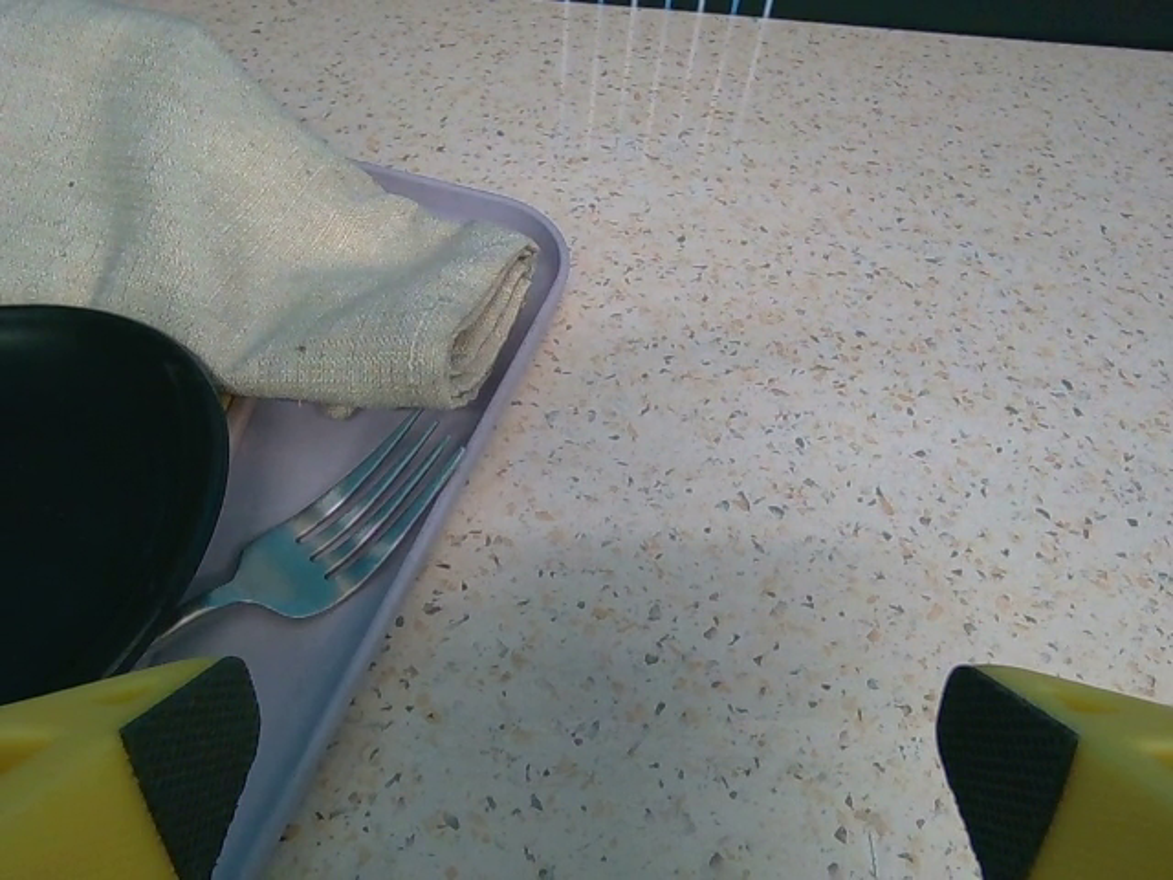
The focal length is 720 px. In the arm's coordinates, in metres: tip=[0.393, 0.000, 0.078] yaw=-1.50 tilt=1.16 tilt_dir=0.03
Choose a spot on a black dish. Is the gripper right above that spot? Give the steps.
Black dish: pixel (83, 497)
Going straight down, the gripper lands at: (567, 815)
Gap right in the picture ≈ -0.109 m
Gap up in the picture ≈ 0.055 m
Picture right, in the arm's axes = (cos(yaw), sin(yaw)) = (cos(-1.50), sin(-1.50)) = (0.071, -0.997)
Picture up, in the arm's axes = (-sin(yaw), cos(yaw)) = (0.997, 0.071)
Move = gap right × picture right + gap up × picture up = -0.109 × (0.071, -0.997) + 0.055 × (0.997, 0.071) = (0.047, 0.113) m
Target = tip + move = (0.393, 0.000) + (0.047, 0.113) = (0.440, 0.113) m
Length of the move = √(0.047² + 0.113²) = 0.122 m
Lined up (within 0.02 m)? 0.122 ≥ 0.02, so no
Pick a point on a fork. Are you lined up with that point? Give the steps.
Fork: pixel (314, 552)
Going straight down, the gripper lands at: (567, 815)
Gap right in the picture ≈ -0.061 m
Gap up in the picture ≈ 0.052 m
Picture right, in the arm's axes = (cos(yaw), sin(yaw)) = (cos(-1.50), sin(-1.50)) = (0.071, -0.997)
Picture up, in the arm's axes = (-sin(yaw), cos(yaw)) = (0.997, 0.071)
Move = gap right × picture right + gap up × picture up = -0.061 × (0.071, -0.997) + 0.052 × (0.997, 0.071) = (0.048, 0.065) m
Target = tip + move = (0.393, 0.000) + (0.048, 0.065) = (0.441, 0.065) m
Length of the move = √(0.048² + 0.065²) = 0.081 m
Lined up (within 0.02 m)? 0.081 ≥ 0.02, so no
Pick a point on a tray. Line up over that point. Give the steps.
Tray: pixel (497, 393)
Going straight down, the gripper lands at: (567, 815)
Gap right in the picture ≈ -0.023 m
Gap up in the picture ≈ 0.107 m
Picture right, in the arm's axes = (cos(yaw), sin(yaw)) = (cos(-1.50), sin(-1.50)) = (0.071, -0.997)
Picture up, in the arm's axes = (-sin(yaw), cos(yaw)) = (0.997, 0.071)
Move = gap right × picture right + gap up × picture up = -0.023 × (0.071, -0.997) + 0.107 × (0.997, 0.071) = (0.105, 0.031) m
Target = tip + move = (0.393, 0.000) + (0.105, 0.031) = (0.498, 0.031) m
Length of the move = √(0.105² + 0.031²) = 0.109 m
Already lined up (within 0.02 m)? 0.109 ≥ 0.02, so no
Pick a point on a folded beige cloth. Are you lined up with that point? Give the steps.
Folded beige cloth: pixel (204, 220)
Going straight down, the gripper lands at: (567, 815)
Gap right in the picture ≈ -0.105 m
Gap up in the picture ≈ 0.135 m
Picture right, in the arm's axes = (cos(yaw), sin(yaw)) = (cos(-1.50), sin(-1.50)) = (0.071, -0.997)
Picture up, in the arm's axes = (-sin(yaw), cos(yaw)) = (0.997, 0.071)
Move = gap right × picture right + gap up × picture up = -0.105 × (0.071, -0.997) + 0.135 × (0.997, 0.071) = (0.127, 0.114) m
Target = tip + move = (0.393, 0.000) + (0.127, 0.114) = (0.520, 0.114) m
Length of the move = √(0.127² + 0.114²) = 0.171 m
Lined up (within 0.02 m)? 0.171 ≥ 0.02, so no
